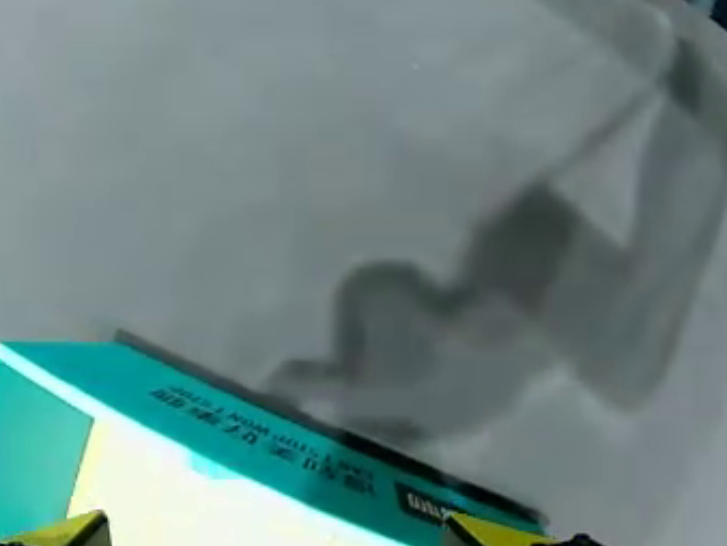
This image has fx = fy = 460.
lens-to-point at <611, 489> distance: 30.3 cm
closer to viewer the point at <667, 385> vs the point at <332, 527>: the point at <332, 527>
the point at <102, 291> distance from the point at <431, 211>: 26.6 cm
the point at <295, 411> or the point at <454, 72> nearer camera: the point at <295, 411>
depth reading for the point at <431, 211>: 33.7 cm
the point at <611, 489> → the point at <667, 385> length: 9.9 cm
range to the point at <102, 291>: 32.5 cm
